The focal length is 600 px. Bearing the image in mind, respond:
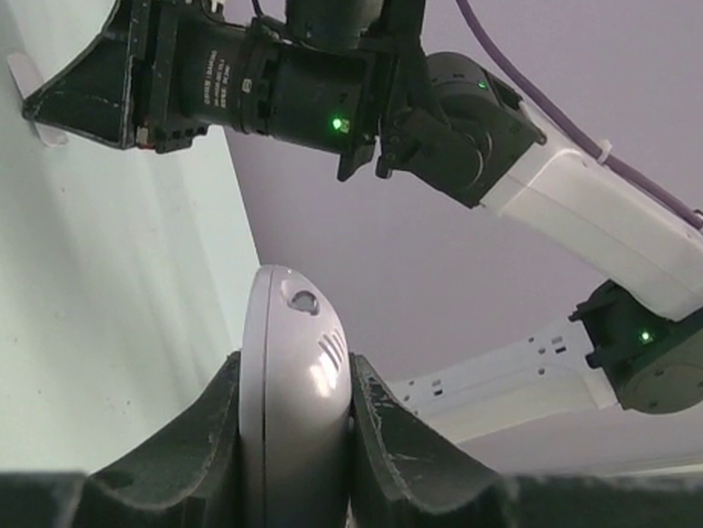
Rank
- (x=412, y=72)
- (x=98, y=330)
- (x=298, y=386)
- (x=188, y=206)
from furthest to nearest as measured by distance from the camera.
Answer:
(x=188, y=206), (x=98, y=330), (x=412, y=72), (x=298, y=386)

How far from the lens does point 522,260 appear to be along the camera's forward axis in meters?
0.816

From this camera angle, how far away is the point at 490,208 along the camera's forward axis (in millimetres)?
357

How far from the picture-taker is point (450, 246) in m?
0.824

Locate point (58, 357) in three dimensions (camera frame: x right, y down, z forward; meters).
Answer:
(-0.177, 0.057, 0.345)

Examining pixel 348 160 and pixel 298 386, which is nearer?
pixel 298 386

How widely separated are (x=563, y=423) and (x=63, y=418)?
2.408 feet

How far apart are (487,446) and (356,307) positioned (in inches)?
11.50

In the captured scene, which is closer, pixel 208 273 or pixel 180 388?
pixel 180 388

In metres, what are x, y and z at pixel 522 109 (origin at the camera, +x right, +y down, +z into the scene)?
(0.097, -0.089, 0.351)

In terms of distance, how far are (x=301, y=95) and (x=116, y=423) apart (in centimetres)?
24.8

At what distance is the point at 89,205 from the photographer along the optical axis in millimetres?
414

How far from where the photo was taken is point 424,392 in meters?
0.511

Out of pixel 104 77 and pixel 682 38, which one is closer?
pixel 104 77

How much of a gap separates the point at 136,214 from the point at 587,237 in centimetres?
33.8

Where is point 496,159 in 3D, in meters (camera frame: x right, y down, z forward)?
(0.080, -0.058, 0.339)

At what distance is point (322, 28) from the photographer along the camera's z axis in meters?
0.297

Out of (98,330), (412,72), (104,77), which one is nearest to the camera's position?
(412,72)

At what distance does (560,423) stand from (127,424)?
26.44 inches

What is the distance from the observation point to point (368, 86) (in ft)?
1.047

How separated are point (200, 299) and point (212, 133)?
234 mm

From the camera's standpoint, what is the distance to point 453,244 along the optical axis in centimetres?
82.3

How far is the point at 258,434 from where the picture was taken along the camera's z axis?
9.4cm
